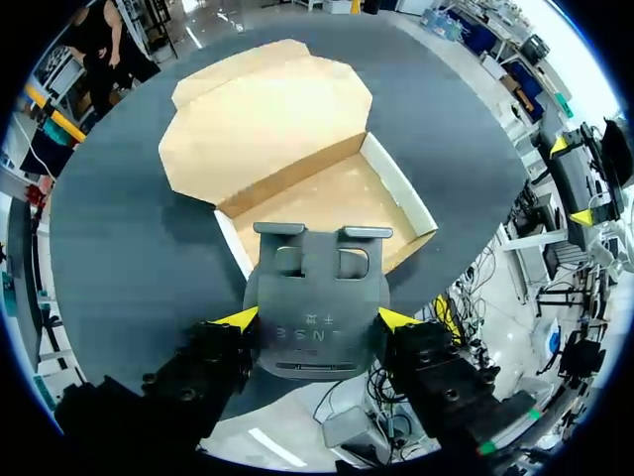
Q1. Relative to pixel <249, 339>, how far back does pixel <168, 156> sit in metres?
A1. 0.089

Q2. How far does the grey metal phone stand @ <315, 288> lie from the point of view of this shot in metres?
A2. 0.089

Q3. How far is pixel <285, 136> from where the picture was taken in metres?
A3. 0.201

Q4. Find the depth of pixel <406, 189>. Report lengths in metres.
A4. 0.219

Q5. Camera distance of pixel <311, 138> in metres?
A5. 0.208

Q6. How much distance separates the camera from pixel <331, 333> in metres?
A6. 0.089

